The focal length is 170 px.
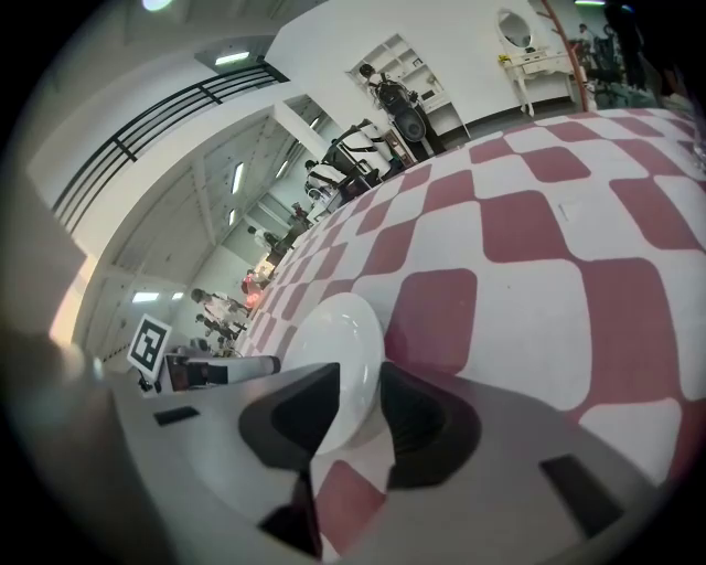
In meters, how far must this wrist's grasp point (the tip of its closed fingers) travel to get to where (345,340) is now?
0.053

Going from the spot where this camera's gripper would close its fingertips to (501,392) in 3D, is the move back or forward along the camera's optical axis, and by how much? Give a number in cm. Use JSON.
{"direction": "back", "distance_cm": 4.2}

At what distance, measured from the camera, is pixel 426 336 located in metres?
0.116

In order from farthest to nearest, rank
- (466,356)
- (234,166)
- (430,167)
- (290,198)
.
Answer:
(290,198) → (234,166) → (430,167) → (466,356)

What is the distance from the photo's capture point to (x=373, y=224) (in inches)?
10.86

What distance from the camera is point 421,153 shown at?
2047 mm

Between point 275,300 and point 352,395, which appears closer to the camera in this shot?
point 352,395

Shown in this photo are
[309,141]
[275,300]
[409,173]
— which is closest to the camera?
[409,173]

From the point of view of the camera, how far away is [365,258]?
0.230 m

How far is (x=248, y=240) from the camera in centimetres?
489.8

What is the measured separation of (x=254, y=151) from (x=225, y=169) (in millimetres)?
944

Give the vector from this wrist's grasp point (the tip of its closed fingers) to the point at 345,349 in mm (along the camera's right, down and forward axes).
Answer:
(-7, 11, 47)

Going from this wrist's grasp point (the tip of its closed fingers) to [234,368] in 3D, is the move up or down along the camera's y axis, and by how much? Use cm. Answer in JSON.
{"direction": "down", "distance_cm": 3.8}

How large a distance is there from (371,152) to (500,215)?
101.42 inches

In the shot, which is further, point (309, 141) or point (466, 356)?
point (309, 141)

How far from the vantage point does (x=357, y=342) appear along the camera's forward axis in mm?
145

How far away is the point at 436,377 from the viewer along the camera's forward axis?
9.4cm

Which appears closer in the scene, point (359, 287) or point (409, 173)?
point (359, 287)

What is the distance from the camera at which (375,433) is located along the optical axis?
9.5 centimetres

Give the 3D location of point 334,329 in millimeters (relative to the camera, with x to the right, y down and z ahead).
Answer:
(-28, 52, 178)

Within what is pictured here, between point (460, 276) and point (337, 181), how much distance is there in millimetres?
2163

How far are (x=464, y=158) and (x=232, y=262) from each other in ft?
20.342

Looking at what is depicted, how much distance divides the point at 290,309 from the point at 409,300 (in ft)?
0.823

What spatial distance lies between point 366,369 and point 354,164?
103.23 inches

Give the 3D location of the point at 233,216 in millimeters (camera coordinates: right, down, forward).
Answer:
(-4016, -2071, 4317)

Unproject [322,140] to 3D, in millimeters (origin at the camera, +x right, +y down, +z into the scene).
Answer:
(-664, -2486, 2369)

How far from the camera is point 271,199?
4815mm
